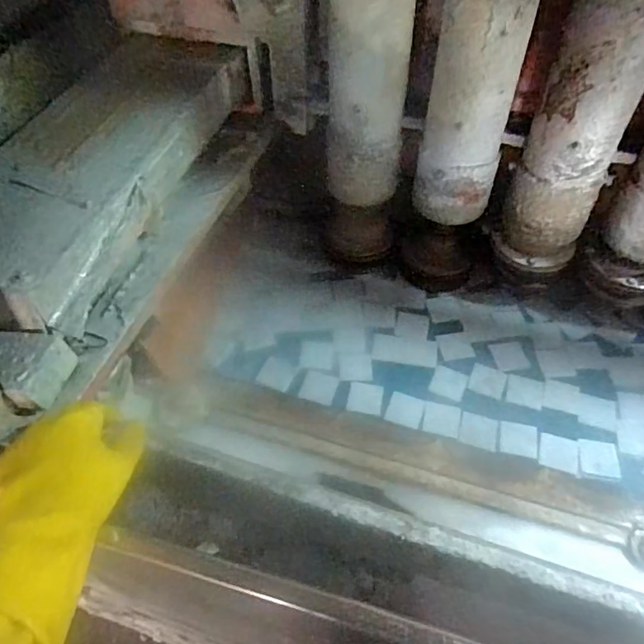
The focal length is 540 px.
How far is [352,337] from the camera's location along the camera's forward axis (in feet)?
2.619

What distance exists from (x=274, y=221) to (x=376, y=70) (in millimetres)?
318

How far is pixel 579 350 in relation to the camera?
78.0 centimetres

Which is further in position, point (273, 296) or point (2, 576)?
point (273, 296)

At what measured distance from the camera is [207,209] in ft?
2.150

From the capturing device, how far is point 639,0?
0.481m

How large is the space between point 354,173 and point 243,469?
0.403m

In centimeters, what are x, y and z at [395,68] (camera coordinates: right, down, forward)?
(8.5, -29.1, 61.5)

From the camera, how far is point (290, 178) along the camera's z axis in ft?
2.779

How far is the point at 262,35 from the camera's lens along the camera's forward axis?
2.138ft

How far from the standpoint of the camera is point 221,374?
0.756 m

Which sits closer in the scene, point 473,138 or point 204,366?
point 473,138

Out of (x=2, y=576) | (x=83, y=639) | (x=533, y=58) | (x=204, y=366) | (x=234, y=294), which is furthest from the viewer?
(x=83, y=639)

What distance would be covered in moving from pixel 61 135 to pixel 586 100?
0.555 metres

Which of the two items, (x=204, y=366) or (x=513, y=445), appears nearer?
(x=513, y=445)

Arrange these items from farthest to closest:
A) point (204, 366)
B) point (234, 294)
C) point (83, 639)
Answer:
point (83, 639)
point (234, 294)
point (204, 366)

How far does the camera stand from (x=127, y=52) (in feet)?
2.166

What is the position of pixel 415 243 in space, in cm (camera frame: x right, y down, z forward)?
(14.6, -12.2, 83.6)

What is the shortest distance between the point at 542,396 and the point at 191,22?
0.664m

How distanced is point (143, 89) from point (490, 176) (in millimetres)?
436

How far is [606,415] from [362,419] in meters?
0.325

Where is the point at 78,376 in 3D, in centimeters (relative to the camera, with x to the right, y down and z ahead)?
(-22.5, 5.1, 49.7)

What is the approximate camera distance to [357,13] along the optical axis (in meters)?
0.566
